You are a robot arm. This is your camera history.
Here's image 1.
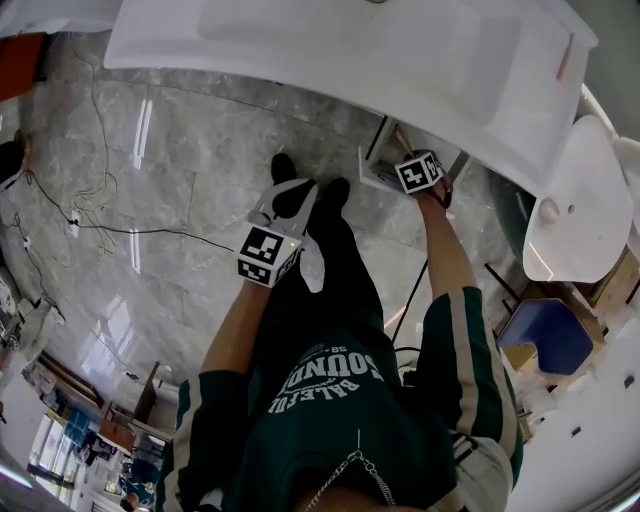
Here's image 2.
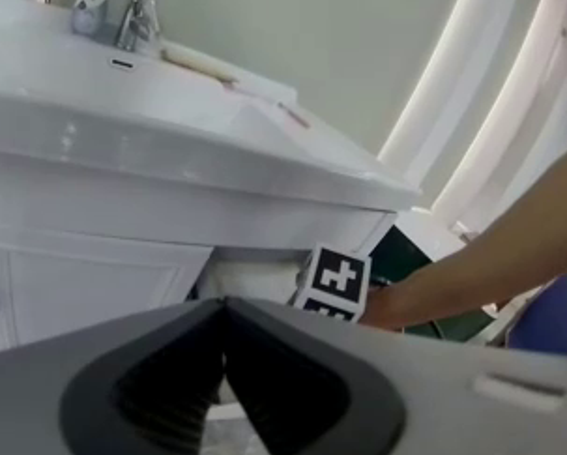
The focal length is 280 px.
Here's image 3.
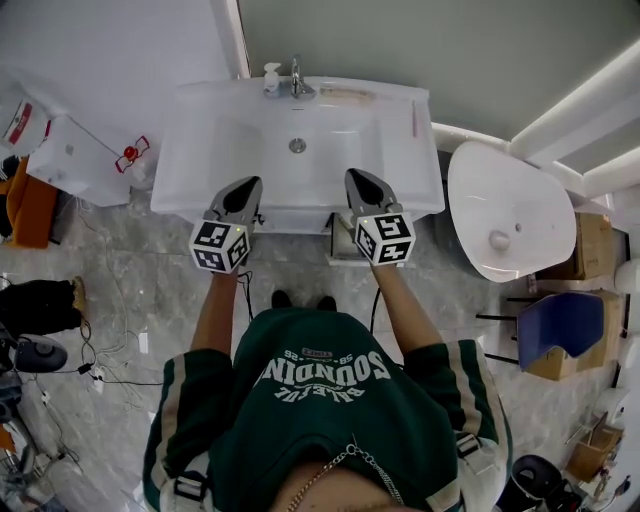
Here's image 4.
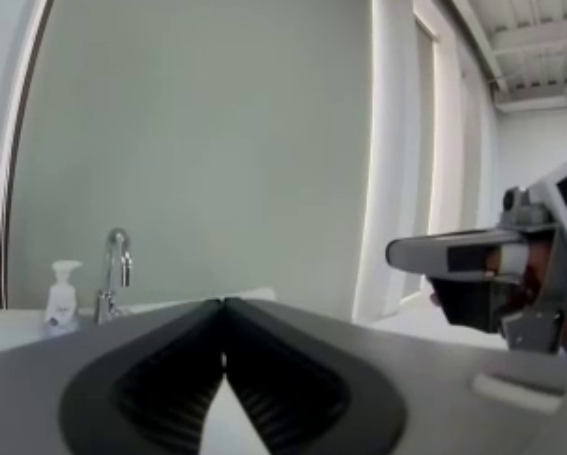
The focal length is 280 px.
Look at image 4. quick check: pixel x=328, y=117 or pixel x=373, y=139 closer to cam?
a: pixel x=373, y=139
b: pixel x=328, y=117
b
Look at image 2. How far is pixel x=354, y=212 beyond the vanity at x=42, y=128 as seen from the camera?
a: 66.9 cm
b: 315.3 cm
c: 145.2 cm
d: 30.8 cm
d
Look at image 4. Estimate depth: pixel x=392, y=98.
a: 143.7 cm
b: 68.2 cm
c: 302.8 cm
a
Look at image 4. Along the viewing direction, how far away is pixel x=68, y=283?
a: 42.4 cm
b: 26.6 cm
a
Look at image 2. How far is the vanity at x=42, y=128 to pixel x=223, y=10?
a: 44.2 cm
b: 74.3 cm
b
